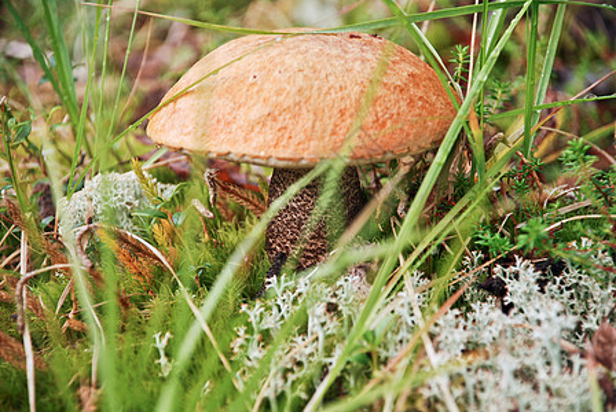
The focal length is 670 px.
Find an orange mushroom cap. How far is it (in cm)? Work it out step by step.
Position in the image: (304, 100)
Endpoints: (161, 106), (447, 98)
Size in pixels = sqrt((447 - 161)^2 + (106 - 98)^2) = 286 px
Actual size ≈ 9.2 cm
Distance from the camera = focal length * actual size / size in pixels = 670 * 9.2 / 286 = 21.6 cm
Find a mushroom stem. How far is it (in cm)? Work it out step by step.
Position in the image: (303, 212)
Endpoints: (268, 256), (356, 172)
Size in pixels = sqrt((356 - 268)^2 + (256 - 172)^2) = 122 px
Actual size ≈ 4.8 cm
Distance from the camera = focal length * actual size / size in pixels = 670 * 4.8 / 122 = 26.4 cm
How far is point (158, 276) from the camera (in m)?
0.249
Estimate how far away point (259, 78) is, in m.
0.217
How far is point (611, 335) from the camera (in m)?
0.190
